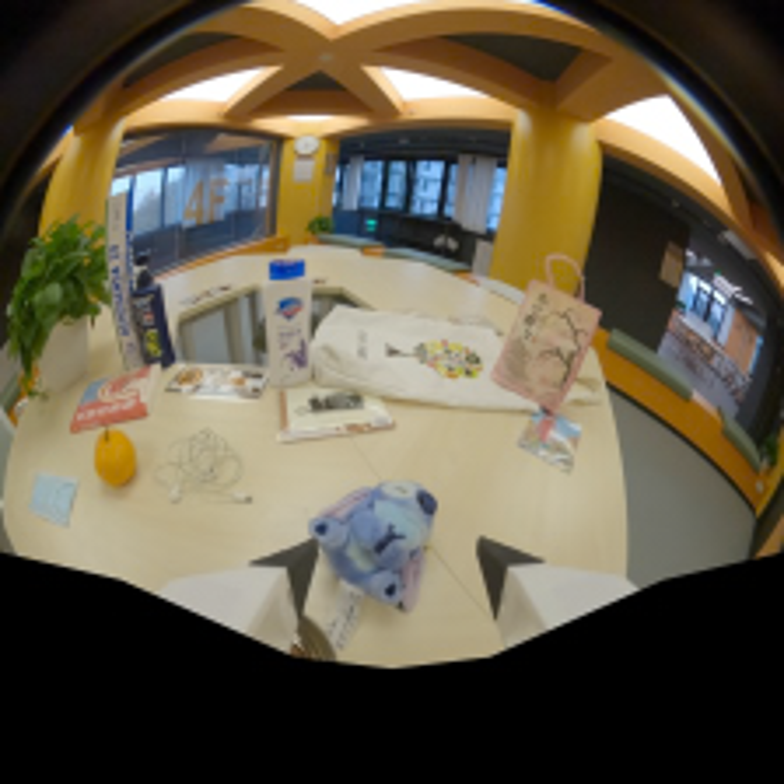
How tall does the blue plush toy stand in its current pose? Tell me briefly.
I'd say 0.079 m.
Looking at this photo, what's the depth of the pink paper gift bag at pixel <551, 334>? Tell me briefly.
Close to 0.494 m.
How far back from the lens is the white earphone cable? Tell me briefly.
It's 0.332 m away.
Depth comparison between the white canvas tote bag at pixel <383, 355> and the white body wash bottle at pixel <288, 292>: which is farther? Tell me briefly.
The farther one is the white canvas tote bag.
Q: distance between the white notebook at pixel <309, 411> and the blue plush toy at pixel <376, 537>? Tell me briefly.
Straight line: 0.255 m.
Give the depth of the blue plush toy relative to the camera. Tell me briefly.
The camera is 0.221 m from the blue plush toy.
